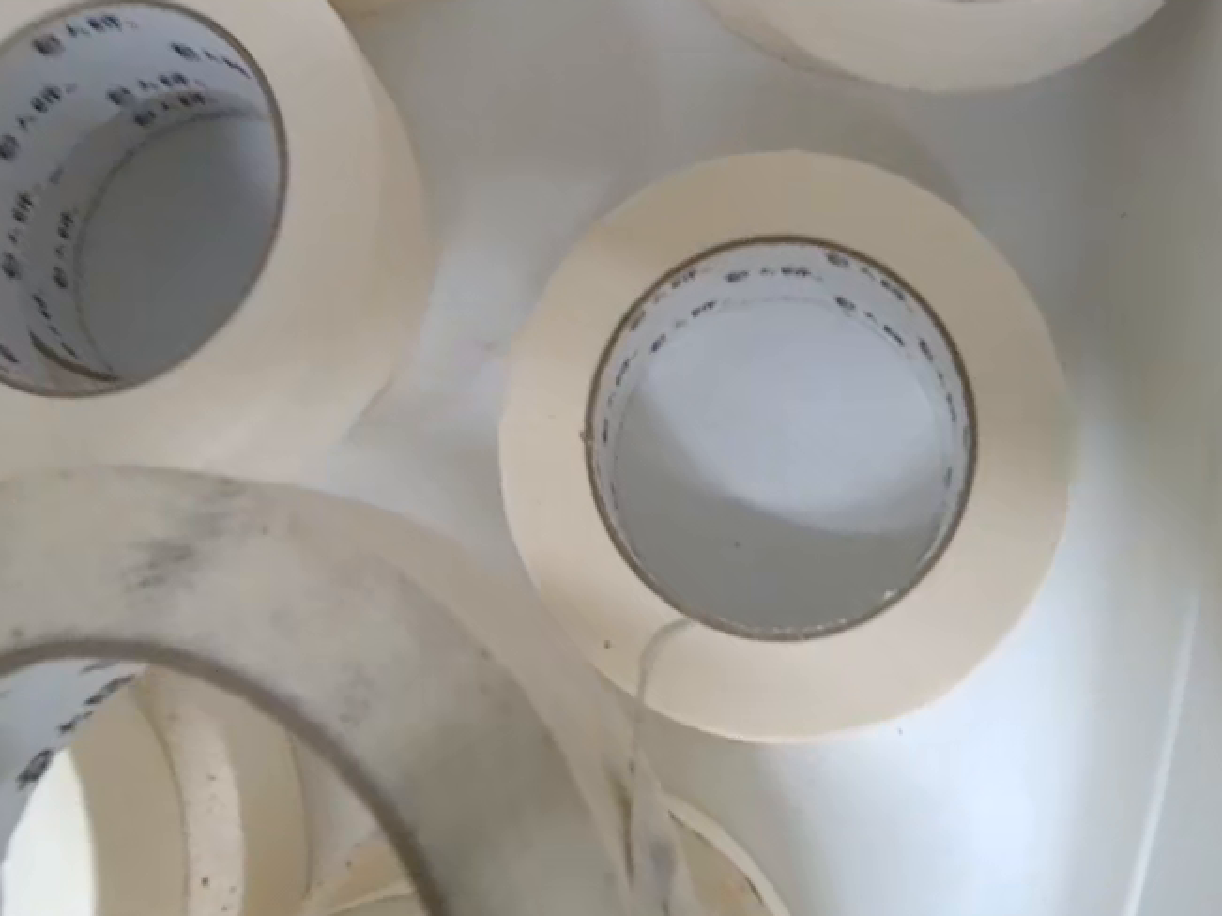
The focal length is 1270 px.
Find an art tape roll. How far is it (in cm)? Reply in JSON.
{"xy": [781, 395], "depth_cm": 30.0}
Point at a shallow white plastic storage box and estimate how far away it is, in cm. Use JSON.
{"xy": [1070, 856], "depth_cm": 26.1}
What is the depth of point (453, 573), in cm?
12.9
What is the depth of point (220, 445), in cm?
24.1
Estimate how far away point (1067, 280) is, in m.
0.296
